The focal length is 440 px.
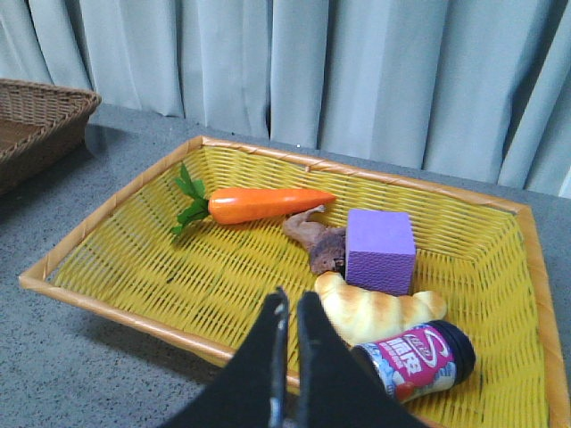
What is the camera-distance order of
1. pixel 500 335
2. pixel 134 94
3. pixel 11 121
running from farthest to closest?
1. pixel 134 94
2. pixel 11 121
3. pixel 500 335

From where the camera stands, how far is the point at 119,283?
405mm

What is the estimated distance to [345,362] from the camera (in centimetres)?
7.9

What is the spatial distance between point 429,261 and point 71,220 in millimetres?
403

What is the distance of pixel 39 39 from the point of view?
0.751 meters

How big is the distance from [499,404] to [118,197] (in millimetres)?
369

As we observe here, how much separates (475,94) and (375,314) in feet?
1.245

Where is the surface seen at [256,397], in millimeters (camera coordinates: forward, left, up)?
(69, 5, -30)

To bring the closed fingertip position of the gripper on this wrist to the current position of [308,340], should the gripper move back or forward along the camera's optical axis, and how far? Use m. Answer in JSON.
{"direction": "back", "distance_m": 0.031}

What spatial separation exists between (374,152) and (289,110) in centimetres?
14.4

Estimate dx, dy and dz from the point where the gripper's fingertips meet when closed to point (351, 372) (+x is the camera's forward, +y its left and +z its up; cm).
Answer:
(-4.2, -1.0, 0.3)

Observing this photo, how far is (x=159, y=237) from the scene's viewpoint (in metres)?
0.465

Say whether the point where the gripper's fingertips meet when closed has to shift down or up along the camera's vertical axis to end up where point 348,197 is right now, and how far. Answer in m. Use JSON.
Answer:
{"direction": "up", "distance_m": 0.040}

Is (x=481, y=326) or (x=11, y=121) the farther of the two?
(x=11, y=121)

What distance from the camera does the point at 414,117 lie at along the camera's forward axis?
617 mm

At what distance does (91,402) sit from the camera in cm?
32.9

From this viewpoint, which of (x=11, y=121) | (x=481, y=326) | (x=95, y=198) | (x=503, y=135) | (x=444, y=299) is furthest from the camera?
(x=11, y=121)

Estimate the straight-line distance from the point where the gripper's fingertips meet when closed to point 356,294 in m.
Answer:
0.262

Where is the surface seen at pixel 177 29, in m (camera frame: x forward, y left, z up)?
(0.683, 0.174, 0.272)

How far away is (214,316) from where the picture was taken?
1.291 feet

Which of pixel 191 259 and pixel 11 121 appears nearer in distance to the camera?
pixel 191 259

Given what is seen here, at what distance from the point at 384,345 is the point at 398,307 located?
0.051m

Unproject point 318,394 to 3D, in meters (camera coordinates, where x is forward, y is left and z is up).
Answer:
(0.069, -0.005, -0.030)

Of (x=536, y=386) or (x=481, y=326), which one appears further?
(x=481, y=326)

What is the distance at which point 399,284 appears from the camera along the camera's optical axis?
41.0 centimetres

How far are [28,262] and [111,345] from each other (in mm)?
149

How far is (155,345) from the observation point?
1.218ft
